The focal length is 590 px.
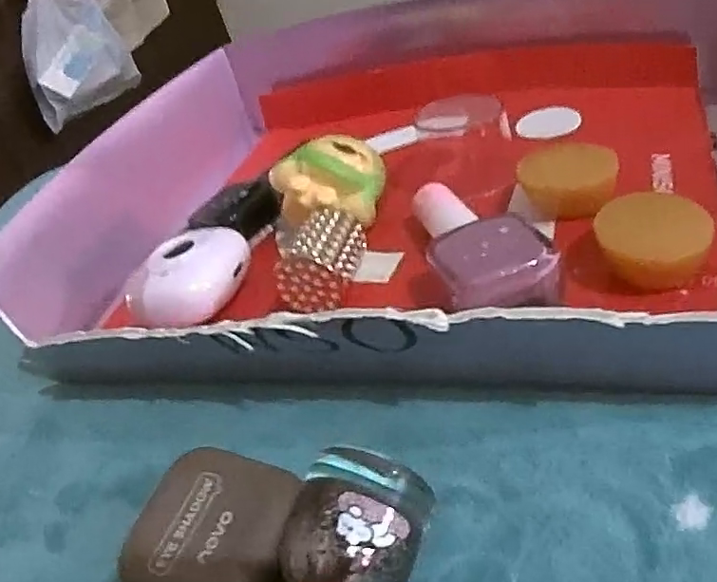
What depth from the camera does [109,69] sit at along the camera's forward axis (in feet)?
2.957

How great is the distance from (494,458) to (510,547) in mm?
26

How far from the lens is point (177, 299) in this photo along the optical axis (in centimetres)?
20.6

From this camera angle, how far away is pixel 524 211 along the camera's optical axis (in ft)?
0.712

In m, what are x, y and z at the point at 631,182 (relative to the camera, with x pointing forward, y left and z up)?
(0.212, -0.105, 0.047)

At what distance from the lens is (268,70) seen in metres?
0.353

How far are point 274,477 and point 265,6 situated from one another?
4.539 ft

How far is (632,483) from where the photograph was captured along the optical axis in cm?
12.0

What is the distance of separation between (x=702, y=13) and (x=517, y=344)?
0.776ft

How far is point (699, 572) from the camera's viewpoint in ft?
0.320

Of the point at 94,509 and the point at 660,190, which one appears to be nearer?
the point at 94,509

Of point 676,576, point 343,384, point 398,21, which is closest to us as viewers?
point 676,576

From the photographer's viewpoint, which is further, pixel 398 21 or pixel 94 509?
pixel 398 21

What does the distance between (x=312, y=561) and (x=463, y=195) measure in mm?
171

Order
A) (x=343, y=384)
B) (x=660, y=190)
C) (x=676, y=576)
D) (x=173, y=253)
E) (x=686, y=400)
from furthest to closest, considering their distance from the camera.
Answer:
(x=173, y=253)
(x=660, y=190)
(x=343, y=384)
(x=686, y=400)
(x=676, y=576)

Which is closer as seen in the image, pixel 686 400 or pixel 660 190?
pixel 686 400

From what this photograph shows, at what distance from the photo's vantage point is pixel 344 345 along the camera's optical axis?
0.147m

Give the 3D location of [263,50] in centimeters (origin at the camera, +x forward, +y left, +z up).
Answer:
(34.6, 6.5, 15.4)

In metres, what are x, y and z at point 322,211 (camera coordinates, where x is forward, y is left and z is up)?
(0.209, 0.013, 0.029)

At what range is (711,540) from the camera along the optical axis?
102mm

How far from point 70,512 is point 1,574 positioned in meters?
0.042

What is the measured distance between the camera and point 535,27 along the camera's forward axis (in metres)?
0.282

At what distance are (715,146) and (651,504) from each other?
182 mm
